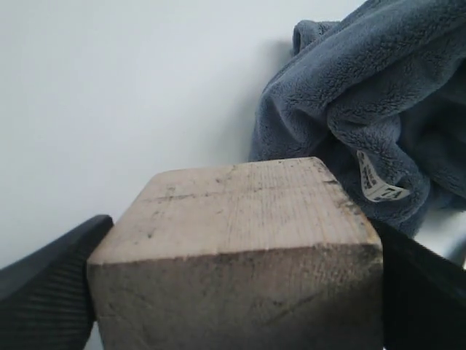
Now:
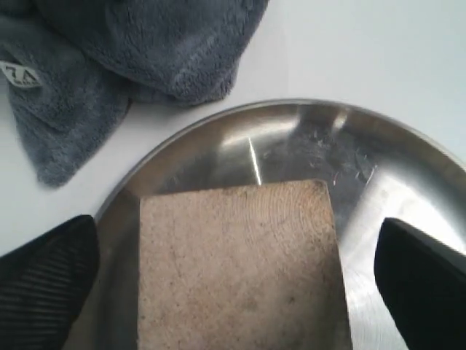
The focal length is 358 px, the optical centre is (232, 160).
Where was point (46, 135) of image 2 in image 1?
hidden
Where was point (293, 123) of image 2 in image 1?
out of view
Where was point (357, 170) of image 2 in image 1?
out of view
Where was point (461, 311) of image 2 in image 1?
on the gripper
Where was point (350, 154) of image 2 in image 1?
out of view
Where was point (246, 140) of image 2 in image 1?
out of view
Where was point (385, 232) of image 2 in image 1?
on the gripper
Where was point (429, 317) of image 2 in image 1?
on the gripper
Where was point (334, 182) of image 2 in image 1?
out of view
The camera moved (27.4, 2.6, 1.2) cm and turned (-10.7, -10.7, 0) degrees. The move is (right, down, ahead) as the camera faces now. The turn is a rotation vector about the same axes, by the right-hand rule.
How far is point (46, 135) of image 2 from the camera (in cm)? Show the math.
In image 1: hidden, so can't triangulate
Depth by eye ≈ 24.7 cm
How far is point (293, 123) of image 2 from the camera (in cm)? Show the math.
In image 1: out of view, so can't triangulate
Depth by eye ≈ 23.8 cm
